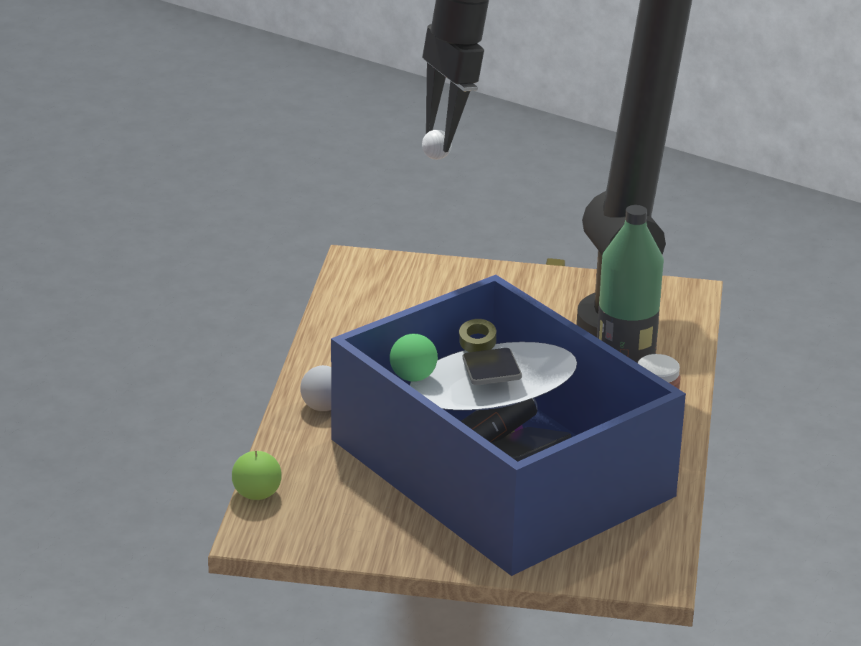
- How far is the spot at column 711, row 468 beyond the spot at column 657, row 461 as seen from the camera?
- 174 cm
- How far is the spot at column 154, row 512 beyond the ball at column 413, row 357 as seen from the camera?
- 151 cm
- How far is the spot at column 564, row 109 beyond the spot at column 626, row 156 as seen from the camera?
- 290 cm
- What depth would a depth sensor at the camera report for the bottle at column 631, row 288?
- 324 cm
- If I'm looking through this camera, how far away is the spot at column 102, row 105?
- 629 cm
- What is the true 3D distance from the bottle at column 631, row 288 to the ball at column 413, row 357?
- 33 cm
